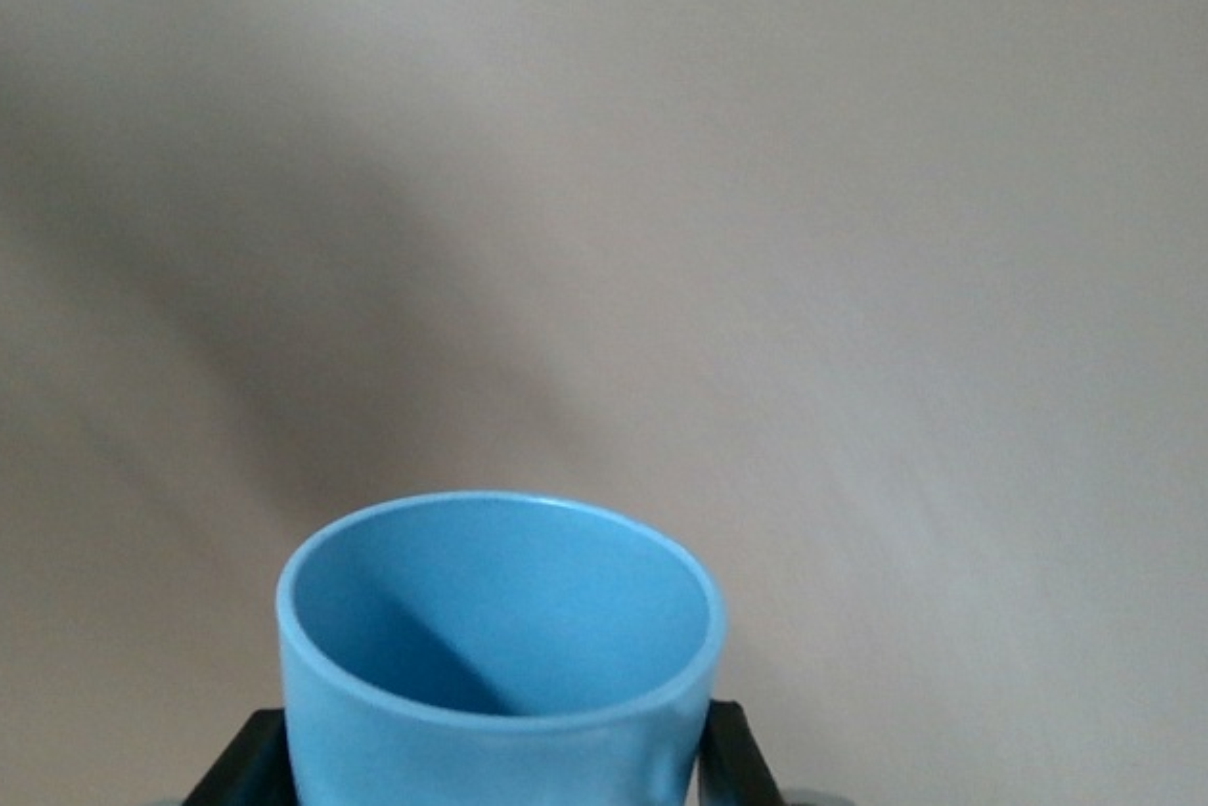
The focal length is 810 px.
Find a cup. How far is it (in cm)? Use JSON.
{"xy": [497, 656], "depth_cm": 18.6}
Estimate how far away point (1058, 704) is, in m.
0.322
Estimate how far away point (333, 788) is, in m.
0.125
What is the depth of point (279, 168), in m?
0.314
